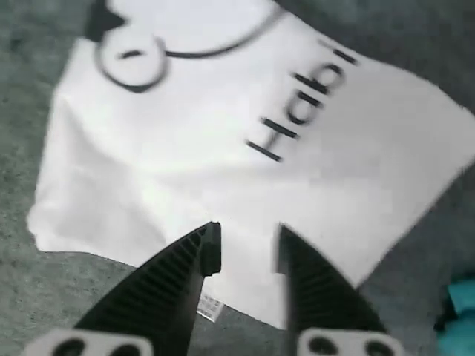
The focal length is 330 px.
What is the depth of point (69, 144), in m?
0.173
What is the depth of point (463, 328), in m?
0.193
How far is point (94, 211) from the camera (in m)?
0.193
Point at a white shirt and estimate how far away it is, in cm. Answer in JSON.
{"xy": [223, 148], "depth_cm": 17.0}
